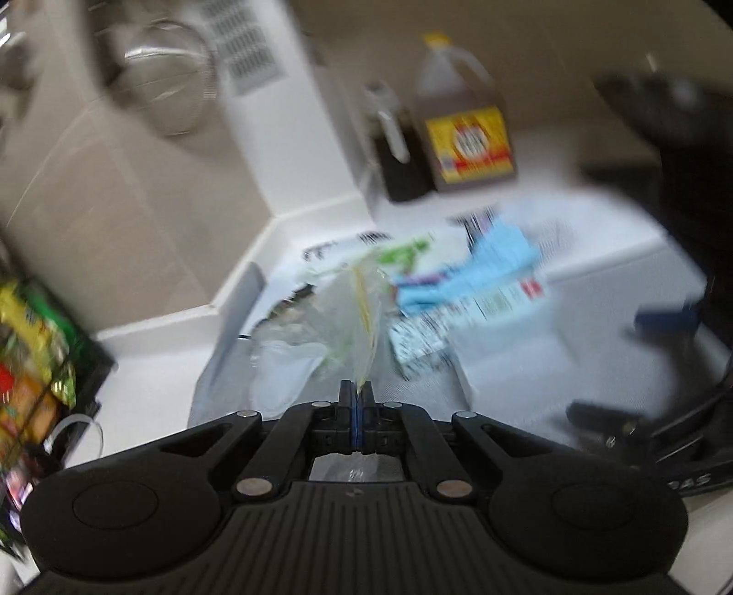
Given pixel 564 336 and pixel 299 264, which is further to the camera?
pixel 299 264

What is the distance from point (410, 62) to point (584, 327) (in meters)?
0.502

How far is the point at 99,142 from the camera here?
0.824ft

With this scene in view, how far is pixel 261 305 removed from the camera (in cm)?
42.1

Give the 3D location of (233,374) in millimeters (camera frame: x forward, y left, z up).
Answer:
(336, 129, -70)

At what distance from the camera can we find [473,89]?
405 millimetres

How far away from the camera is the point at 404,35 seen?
17.28 inches

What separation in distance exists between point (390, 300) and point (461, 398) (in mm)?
115

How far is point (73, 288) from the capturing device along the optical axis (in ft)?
1.313

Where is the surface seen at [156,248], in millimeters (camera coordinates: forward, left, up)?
(333, 225, 66)

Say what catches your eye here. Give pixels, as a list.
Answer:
- clear zip bag (320,329)

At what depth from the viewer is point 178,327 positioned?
1.304ft

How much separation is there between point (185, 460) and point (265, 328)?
0.302 metres

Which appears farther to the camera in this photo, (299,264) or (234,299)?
(299,264)

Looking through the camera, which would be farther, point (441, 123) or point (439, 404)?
point (441, 123)

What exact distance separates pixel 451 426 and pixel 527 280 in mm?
211

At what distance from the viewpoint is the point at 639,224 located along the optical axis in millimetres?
279

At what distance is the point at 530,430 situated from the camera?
0.613 ft
